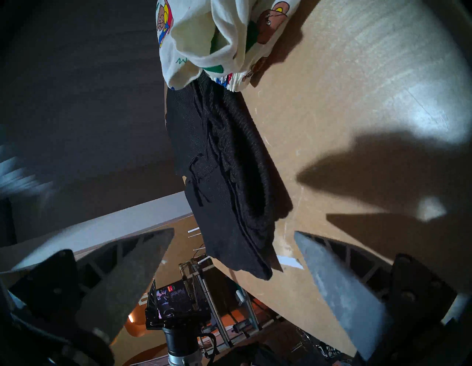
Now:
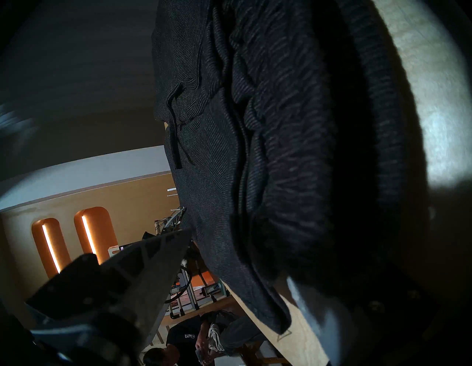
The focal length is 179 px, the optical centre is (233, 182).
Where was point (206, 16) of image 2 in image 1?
[206, 135]
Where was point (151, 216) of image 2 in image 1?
[176, 261]
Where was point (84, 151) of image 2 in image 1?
[107, 207]
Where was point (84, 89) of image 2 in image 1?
[103, 152]
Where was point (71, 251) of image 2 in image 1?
hidden
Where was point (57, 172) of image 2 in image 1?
[86, 228]
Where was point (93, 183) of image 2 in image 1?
[120, 234]
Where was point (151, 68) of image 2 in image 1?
[160, 128]
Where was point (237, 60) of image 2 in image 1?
[222, 155]
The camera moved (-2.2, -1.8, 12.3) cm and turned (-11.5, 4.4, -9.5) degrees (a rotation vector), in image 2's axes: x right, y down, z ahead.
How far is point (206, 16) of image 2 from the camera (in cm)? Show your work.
In image 1: (206, 135)
Lens distortion: too large to triangulate
Estimated depth ≈ 8.4 cm
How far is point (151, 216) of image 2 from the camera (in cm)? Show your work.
In image 1: (176, 261)
Lens distortion: small
Corrected for the turn = (176, 261) rotated by (11.5, -4.4, 9.5) degrees = (155, 212)
Parallax in x = 155 − 151 = 4 px, too small to triangulate
Estimated depth ≈ 195.1 cm
